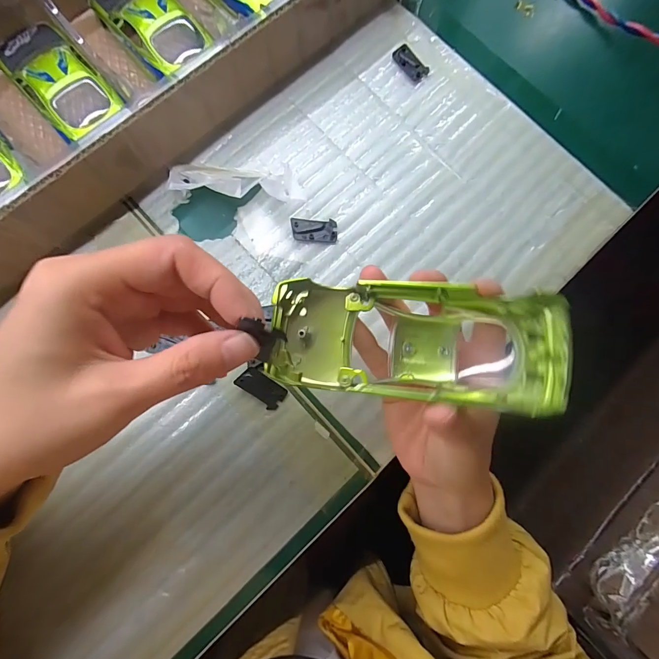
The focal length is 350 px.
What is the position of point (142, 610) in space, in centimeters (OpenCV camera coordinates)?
(-11.7, 17.6, 22.2)

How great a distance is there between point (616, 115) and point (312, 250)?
28.1 centimetres

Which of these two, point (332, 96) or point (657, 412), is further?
point (657, 412)

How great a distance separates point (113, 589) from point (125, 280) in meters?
0.219

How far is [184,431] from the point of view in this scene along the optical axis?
0.242 m

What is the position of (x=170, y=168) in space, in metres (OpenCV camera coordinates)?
(-0.121, -0.122, 0.269)

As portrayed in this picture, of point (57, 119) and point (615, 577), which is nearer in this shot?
point (57, 119)

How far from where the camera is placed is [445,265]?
0.263 metres

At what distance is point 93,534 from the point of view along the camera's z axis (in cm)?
22.9

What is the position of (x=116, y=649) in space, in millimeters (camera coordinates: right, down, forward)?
(-130, 196, 218)

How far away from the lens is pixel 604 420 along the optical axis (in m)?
0.599

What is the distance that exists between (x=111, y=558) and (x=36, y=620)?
0.057 meters

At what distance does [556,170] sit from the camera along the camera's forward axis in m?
0.278

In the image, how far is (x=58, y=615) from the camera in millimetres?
221

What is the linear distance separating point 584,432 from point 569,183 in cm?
51.3

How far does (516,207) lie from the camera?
27.2cm

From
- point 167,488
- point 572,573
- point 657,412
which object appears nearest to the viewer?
point 167,488

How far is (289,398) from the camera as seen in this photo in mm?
248

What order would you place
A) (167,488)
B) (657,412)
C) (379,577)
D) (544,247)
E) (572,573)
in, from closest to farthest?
1. (167,488)
2. (544,247)
3. (379,577)
4. (572,573)
5. (657,412)

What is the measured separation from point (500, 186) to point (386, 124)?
0.102m

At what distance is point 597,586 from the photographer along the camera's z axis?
14.68 inches

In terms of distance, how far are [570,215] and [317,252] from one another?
0.647 ft

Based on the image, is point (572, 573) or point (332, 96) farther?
point (572, 573)
